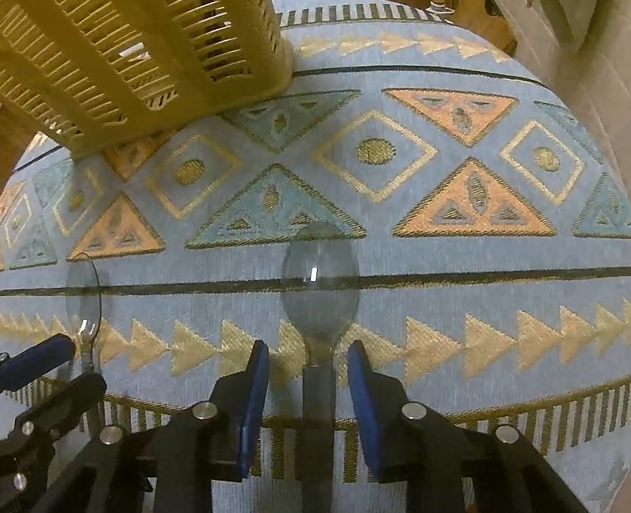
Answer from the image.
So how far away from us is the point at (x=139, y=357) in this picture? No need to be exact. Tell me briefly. The camera depth at the point at (x=139, y=357) is 14 centimeters.
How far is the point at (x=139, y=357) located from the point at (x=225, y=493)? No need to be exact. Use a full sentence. Taking depth into account, the point at (x=139, y=357) and the point at (x=225, y=493) are 8 centimeters apart.
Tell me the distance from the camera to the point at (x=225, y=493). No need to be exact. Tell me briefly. The depth of the point at (x=225, y=493) is 12 centimeters.
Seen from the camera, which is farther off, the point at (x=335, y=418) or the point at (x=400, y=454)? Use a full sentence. Seen from the camera, of the point at (x=335, y=418) and the point at (x=400, y=454) the further one is the point at (x=335, y=418).
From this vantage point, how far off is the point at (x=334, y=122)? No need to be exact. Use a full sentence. The camera is separated from the point at (x=334, y=122) by 16 centimeters.
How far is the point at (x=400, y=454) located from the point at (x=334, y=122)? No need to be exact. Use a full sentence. The point at (x=400, y=454) and the point at (x=334, y=122) sit about 15 centimeters from each other.
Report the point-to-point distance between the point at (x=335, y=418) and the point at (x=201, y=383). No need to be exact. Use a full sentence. The vector from the point at (x=335, y=418) to the point at (x=201, y=383) has a length of 6 centimeters.
